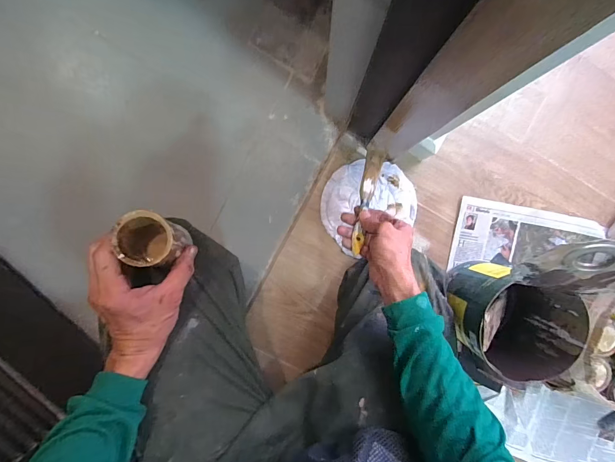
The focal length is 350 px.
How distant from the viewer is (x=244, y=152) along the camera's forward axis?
2.327 feet

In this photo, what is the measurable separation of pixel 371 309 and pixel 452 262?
0.245 metres

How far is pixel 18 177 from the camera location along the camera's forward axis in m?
0.712

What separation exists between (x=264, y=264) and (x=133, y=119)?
0.373 m

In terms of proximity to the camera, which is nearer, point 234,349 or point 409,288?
point 409,288

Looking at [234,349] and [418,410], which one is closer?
[418,410]

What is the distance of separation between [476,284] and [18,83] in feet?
2.889

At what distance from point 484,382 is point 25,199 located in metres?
0.935

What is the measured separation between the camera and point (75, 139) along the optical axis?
0.724m

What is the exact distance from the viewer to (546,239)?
0.671m

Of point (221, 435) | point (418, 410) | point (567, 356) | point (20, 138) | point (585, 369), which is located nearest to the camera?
point (418, 410)

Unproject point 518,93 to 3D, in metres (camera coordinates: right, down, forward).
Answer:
(0.425, -0.274, 0.675)

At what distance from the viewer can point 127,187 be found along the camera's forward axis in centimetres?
72.5

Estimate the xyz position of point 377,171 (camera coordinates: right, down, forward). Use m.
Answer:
(0.111, -0.091, 0.541)

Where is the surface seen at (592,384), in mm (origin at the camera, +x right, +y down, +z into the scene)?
(530, 286, 580)

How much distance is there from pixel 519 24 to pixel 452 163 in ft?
1.629

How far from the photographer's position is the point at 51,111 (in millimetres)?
712

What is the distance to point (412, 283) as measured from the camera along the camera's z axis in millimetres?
425

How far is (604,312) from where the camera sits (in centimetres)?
57.8

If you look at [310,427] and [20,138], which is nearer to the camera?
[310,427]

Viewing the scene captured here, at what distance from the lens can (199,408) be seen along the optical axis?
1.389 feet

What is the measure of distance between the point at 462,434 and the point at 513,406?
46.9 centimetres

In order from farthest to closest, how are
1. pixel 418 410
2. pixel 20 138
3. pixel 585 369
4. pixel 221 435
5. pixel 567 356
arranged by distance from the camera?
pixel 20 138 > pixel 585 369 > pixel 567 356 > pixel 221 435 > pixel 418 410
